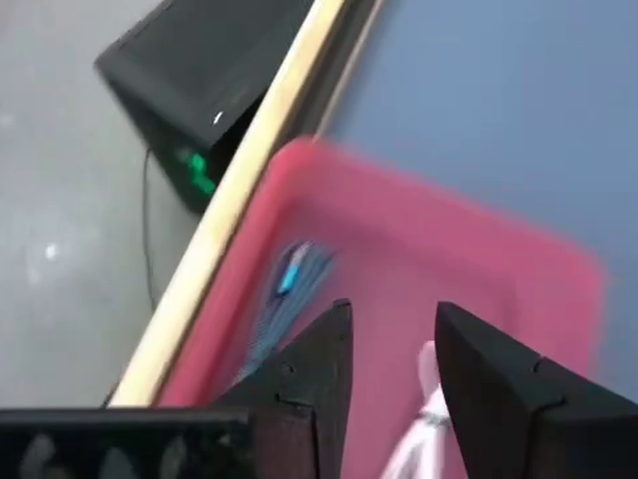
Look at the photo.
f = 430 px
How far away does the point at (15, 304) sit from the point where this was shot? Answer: That's 110.2 cm.
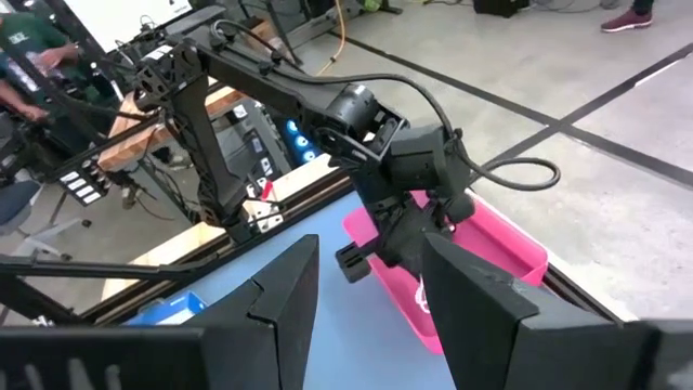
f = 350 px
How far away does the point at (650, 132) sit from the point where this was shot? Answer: That's 167.2 cm.
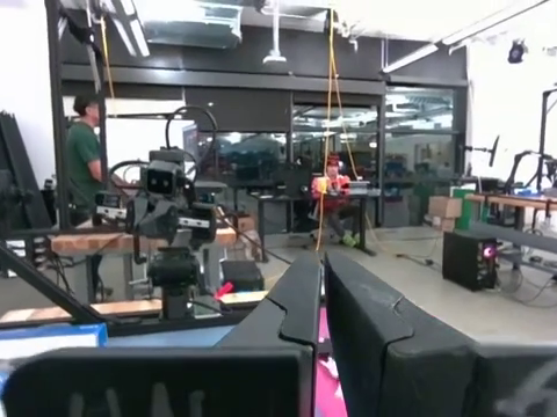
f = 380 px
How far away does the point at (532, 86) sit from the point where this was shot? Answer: That's 433.3 cm.
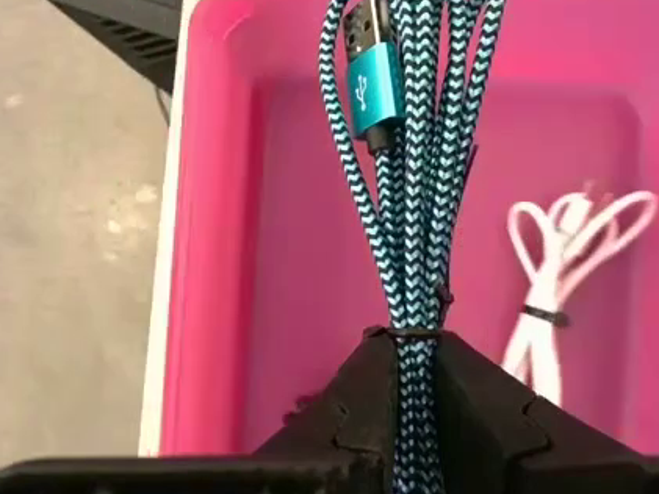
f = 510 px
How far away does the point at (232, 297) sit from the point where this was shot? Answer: That's 22.5 cm.
